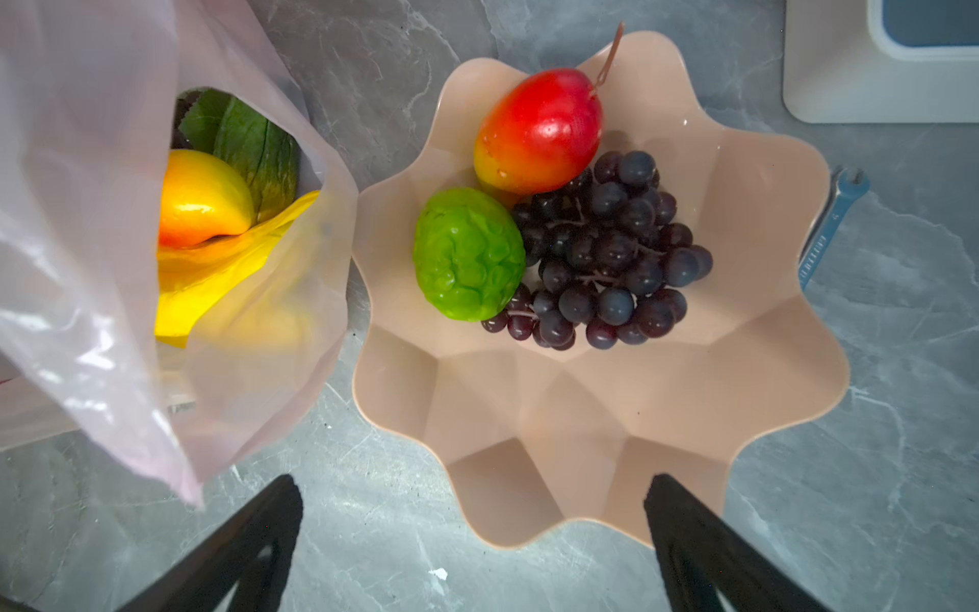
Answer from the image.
For the arm to point straight at the blue wrench at pixel <832, 218>, its up/down shift in the gripper's own frame is 3.1 centimetres up.
The up/down offset of the red-yellow mango at pixel <541, 133> from the tool axis, in the gripper's own frame, is 7.9 centimetres up.
The peach bowl at pixel <636, 424> lies ahead of the gripper tips, along the gripper axis, by 9.0 centimetres.
The estimated depth of the blue wrench at pixel <832, 218> from the camera is 21.8 centimetres.
The TCP must translate sideways to align with the red-yellow mango at pixel <541, 133>, by 3.2 centimetres to the right.
The off-center distance of the peach bowl at pixel <636, 424> from the gripper centerline is 9.8 centimetres to the right.
The TCP must translate sideways to align with the blue wrench at pixel <832, 218>, by 22.8 centimetres to the right.
